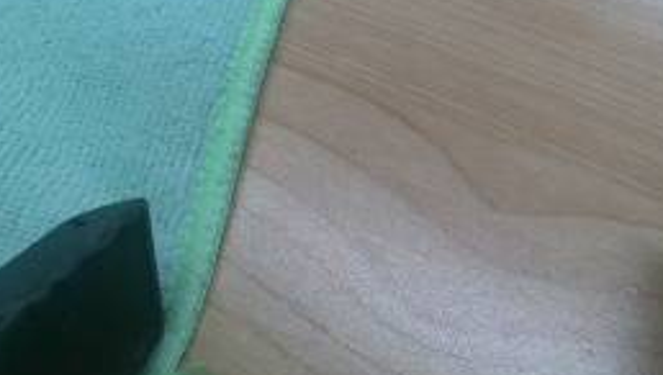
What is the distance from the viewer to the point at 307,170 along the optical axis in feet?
0.363

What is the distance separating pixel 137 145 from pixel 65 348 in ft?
0.153

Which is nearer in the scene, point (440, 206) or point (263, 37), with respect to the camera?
point (440, 206)

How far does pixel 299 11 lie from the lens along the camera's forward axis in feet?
0.424

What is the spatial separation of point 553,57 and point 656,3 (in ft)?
0.100

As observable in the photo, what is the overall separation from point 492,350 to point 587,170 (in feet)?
0.133

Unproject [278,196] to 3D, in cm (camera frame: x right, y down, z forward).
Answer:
(-1.0, 0.2, 10.9)

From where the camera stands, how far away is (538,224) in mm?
101

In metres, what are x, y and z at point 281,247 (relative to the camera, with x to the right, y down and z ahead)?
(-0.009, 0.011, 0.104)

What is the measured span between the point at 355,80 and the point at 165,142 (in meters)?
0.041

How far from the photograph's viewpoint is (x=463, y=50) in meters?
0.120

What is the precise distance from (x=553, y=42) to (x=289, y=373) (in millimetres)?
88

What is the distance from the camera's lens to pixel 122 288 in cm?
7.6

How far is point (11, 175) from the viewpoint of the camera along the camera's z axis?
101mm

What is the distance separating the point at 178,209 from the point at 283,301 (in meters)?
0.028

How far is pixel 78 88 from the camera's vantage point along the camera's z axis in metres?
0.109

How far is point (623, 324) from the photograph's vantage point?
0.301 feet

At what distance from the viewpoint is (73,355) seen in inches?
2.65

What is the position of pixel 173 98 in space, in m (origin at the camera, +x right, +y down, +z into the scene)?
(-0.033, -0.019, 0.120)

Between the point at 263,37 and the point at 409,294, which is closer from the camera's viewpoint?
the point at 409,294
